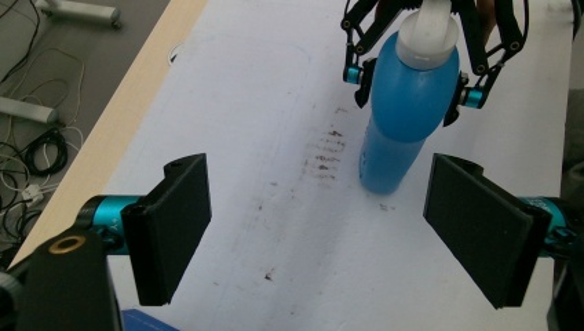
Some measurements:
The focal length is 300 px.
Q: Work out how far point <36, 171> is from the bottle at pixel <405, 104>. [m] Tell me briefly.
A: The distance from point <36, 171> to the bottle at pixel <405, 104> is 1.54m.
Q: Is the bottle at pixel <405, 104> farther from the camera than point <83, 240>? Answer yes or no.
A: yes
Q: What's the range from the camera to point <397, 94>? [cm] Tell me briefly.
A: Point <397, 94> appears at a camera distance of 19cm.
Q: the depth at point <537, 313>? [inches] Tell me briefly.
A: Looking through the camera, point <537, 313> is about 11in away.
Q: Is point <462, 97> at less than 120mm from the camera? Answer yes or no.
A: no
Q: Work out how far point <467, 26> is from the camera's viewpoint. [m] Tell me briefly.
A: From where the picture was taken, point <467, 26> is about 0.21m away.
